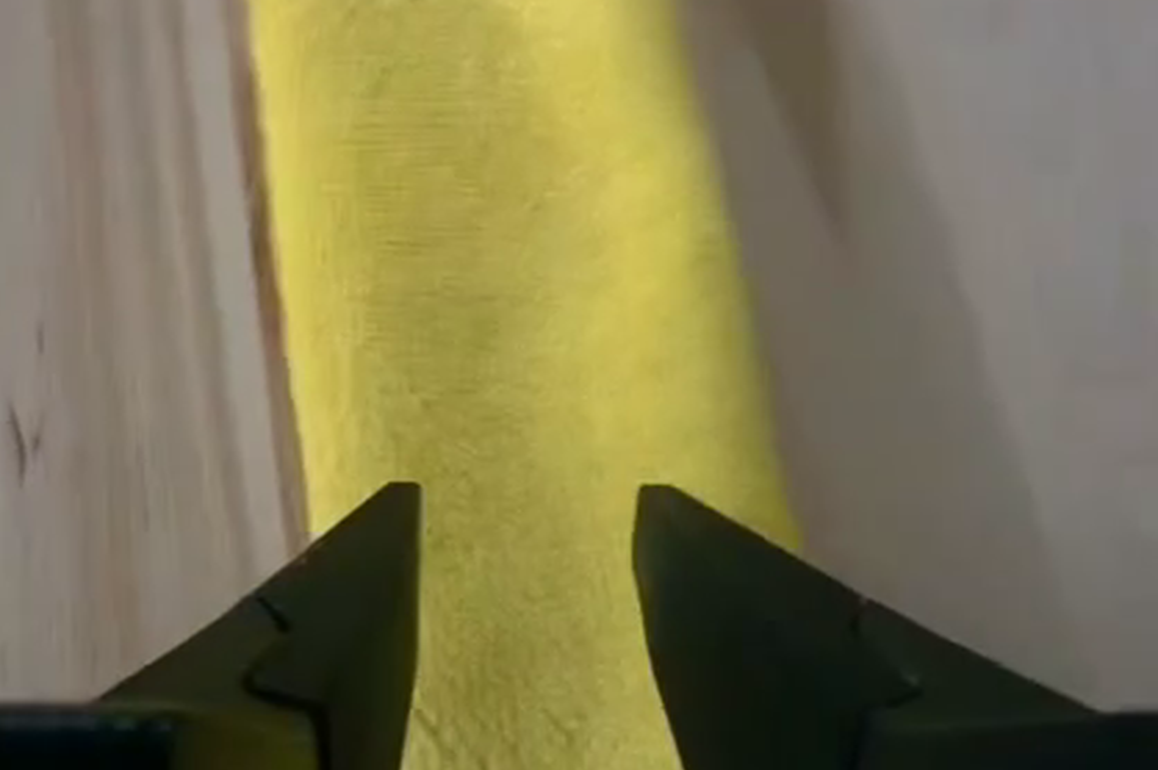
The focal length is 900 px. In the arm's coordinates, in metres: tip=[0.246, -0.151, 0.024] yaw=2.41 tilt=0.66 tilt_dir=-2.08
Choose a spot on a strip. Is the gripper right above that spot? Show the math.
Strip: pixel (511, 283)
Going straight down, the gripper lands at: (565, 559)
Gap right in the image: about -0.007 m
Gap up in the image: about 0.047 m
Image right, in the arm's axes = (cos(yaw), sin(yaw)) = (cos(2.41), sin(2.41)) = (-0.744, 0.668)
Image up, in the arm's axes = (-sin(yaw), cos(yaw)) = (-0.668, -0.744)
Move = gap right * image right + gap up * image up = -0.007 * (-0.744, 0.668) + 0.047 * (-0.668, -0.744) = (-0.026, -0.040) m
Goal = tip + move = (0.246, -0.151) + (-0.026, -0.040) = (0.220, -0.191) m
Length of the move = sqrt((-0.026)^2 + (-0.040)^2) = 0.048 m
Lined up (within 0.02 m)? 0.048 >= 0.02, so no
